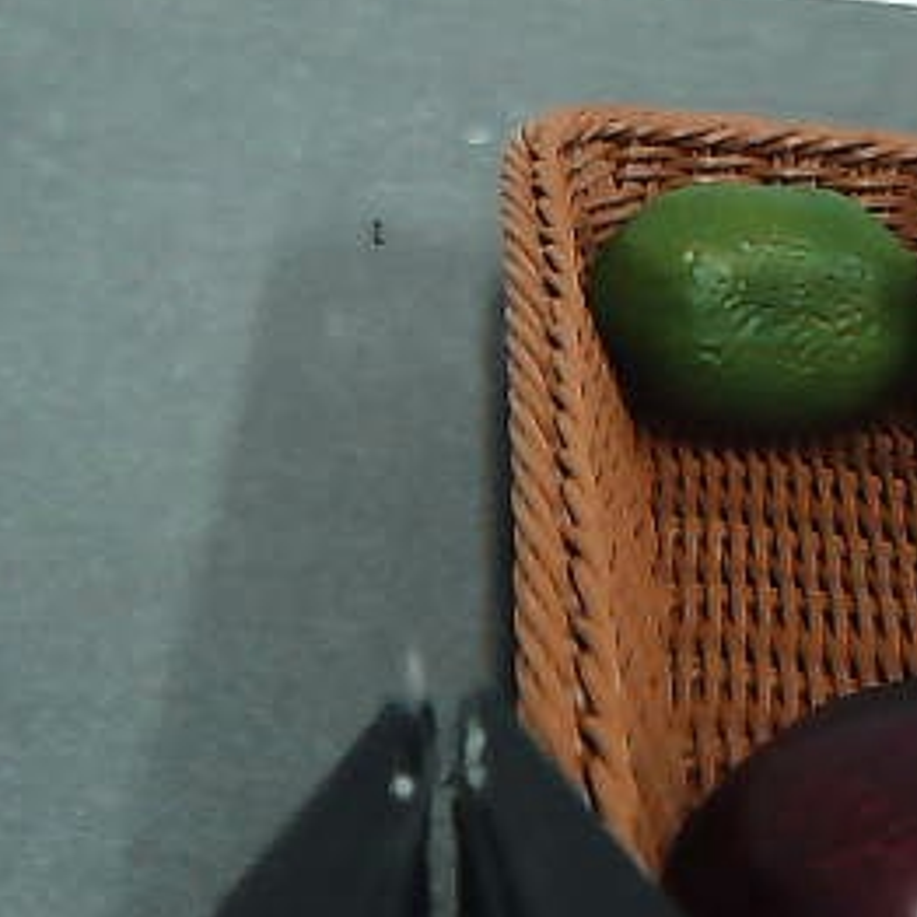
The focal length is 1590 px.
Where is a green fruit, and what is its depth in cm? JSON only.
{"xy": [757, 309], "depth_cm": 34.9}
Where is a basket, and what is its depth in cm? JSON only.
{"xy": [712, 589], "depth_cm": 32.6}
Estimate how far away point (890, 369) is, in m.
0.361
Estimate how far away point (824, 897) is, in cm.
19.9
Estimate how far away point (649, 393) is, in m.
0.361
